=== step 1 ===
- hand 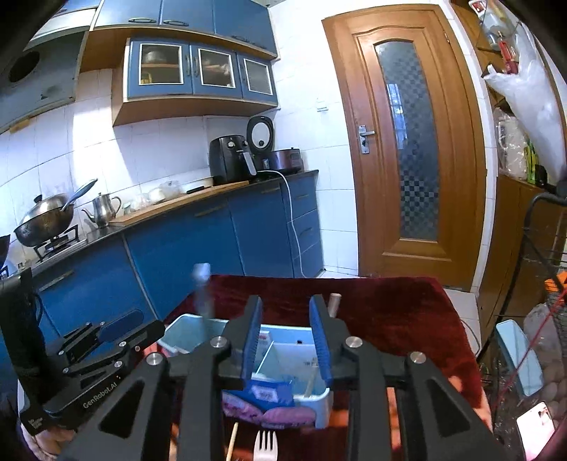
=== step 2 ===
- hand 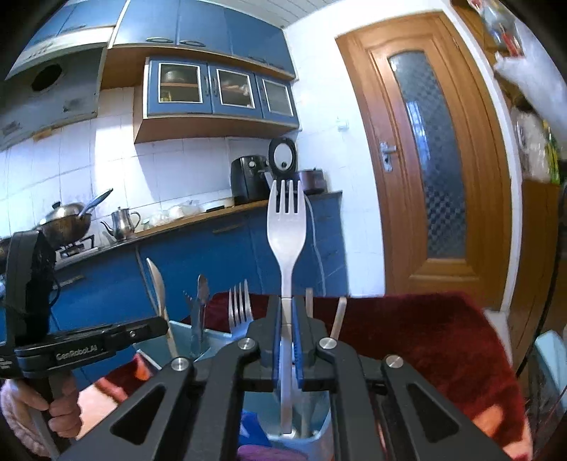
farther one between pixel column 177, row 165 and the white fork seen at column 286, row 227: Pixel column 177, row 165.
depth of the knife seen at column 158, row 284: 177 mm.
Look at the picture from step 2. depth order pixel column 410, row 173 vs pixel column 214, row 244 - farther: Pixel column 410, row 173.
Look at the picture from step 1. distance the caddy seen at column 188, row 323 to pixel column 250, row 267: 803 mm.
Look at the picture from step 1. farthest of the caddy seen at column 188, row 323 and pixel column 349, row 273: Pixel column 349, row 273.
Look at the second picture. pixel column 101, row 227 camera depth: 817 mm.
